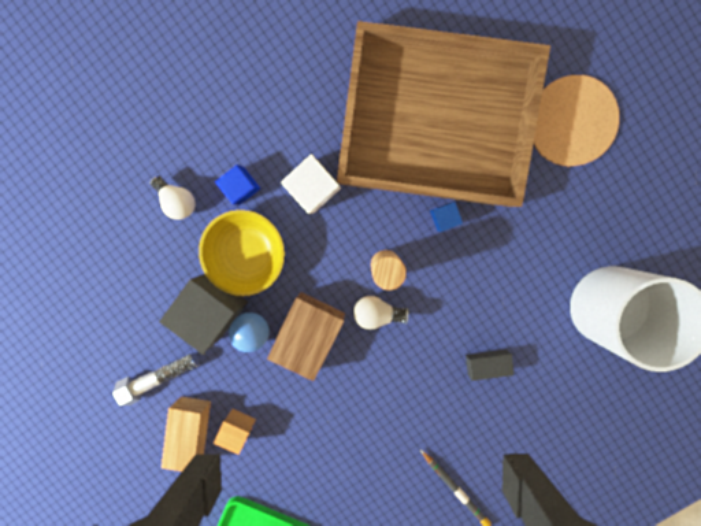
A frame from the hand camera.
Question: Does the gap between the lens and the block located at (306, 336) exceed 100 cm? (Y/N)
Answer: N

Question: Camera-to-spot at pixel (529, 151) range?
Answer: 40.9 cm

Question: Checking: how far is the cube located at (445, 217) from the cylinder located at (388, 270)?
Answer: 8.7 cm

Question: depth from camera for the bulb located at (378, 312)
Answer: 43.0 cm

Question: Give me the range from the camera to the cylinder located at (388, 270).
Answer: 38.8 cm

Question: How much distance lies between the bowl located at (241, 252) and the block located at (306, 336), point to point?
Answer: 11.0 cm

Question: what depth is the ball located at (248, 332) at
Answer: 42.8 cm

